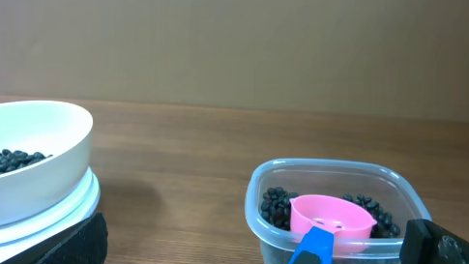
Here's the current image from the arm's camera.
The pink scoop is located 0.240 meters from the end effector's fingertips.
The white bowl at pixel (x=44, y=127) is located 0.382 meters from the end effector's fingertips.
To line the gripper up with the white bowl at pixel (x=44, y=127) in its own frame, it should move 0.261 meters left and 0.094 meters down.
